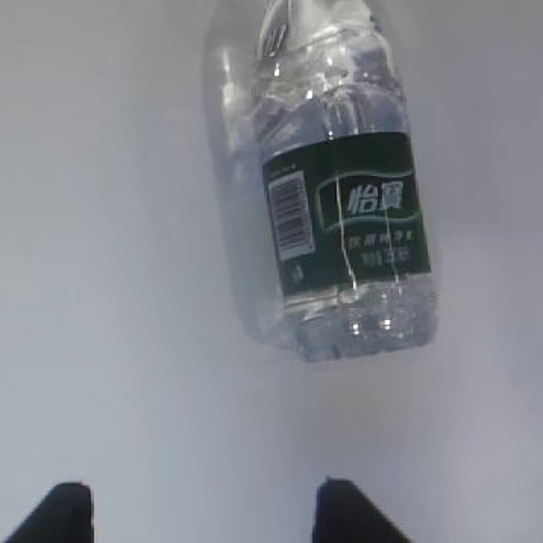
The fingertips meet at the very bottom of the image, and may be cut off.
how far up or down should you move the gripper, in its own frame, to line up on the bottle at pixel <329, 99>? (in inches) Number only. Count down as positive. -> -2.2
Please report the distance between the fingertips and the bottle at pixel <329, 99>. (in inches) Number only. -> 8.1
